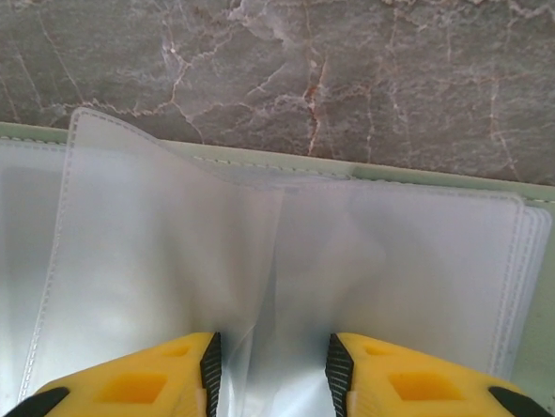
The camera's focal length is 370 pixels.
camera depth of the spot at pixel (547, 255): 8.4 cm.
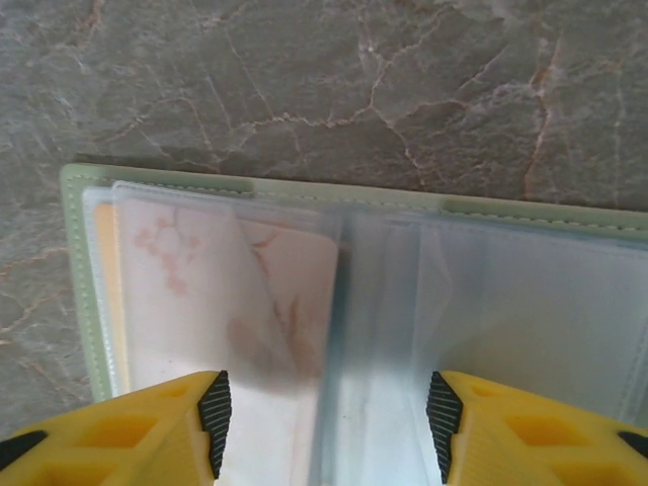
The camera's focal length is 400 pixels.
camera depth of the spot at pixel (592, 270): 8.0 cm.
